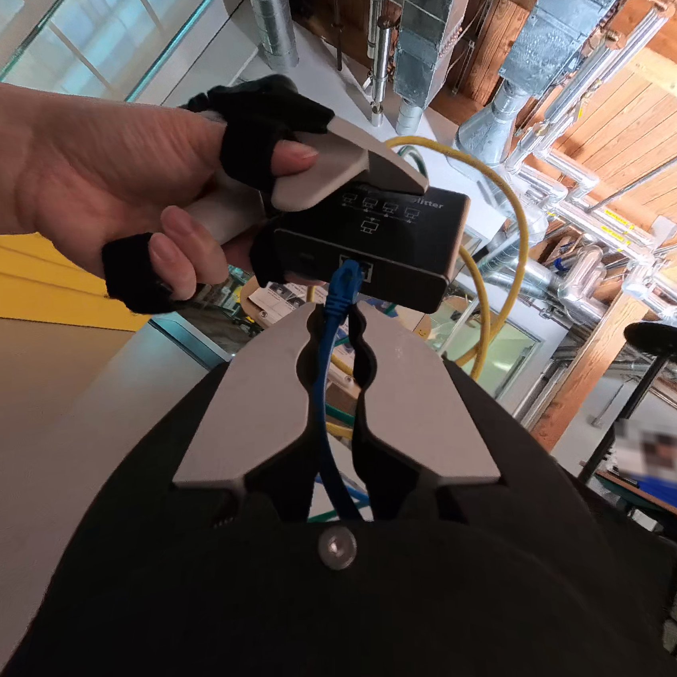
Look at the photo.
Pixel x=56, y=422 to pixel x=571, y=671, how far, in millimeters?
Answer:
Straight line: 338 mm.
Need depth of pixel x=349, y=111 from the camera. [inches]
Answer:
Estimated at 117.2 in.
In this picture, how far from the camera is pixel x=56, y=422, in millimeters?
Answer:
262 mm or so.
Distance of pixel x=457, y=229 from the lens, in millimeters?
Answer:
144 mm, roughly.
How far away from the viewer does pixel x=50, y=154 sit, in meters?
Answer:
I'd estimate 0.122 m.
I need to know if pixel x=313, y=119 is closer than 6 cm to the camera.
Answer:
nope
